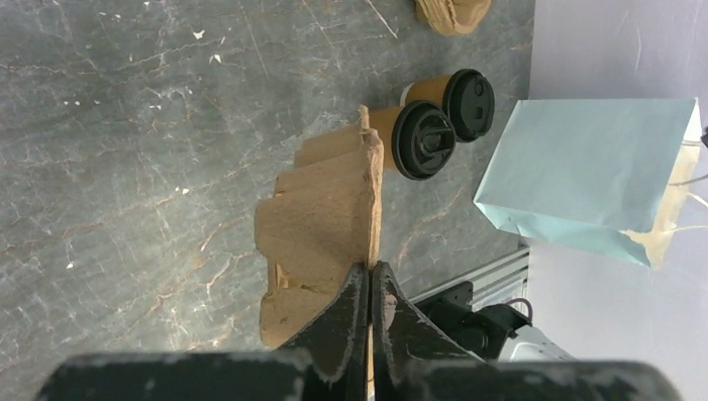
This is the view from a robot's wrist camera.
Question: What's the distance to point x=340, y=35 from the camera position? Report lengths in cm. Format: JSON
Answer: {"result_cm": 50.6}

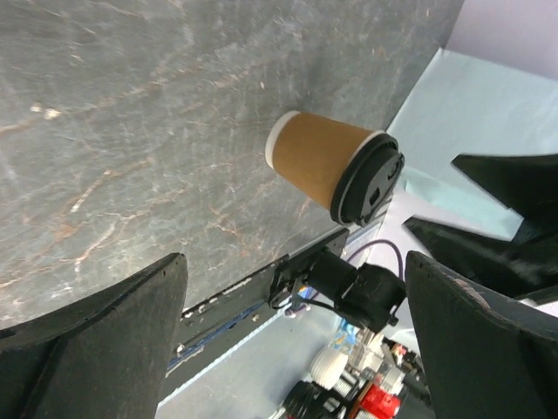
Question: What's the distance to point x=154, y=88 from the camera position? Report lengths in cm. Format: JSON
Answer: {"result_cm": 23.7}

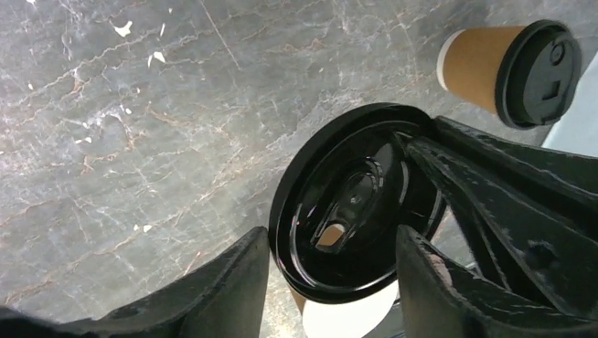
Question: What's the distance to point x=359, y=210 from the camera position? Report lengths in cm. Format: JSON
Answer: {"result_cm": 17.5}

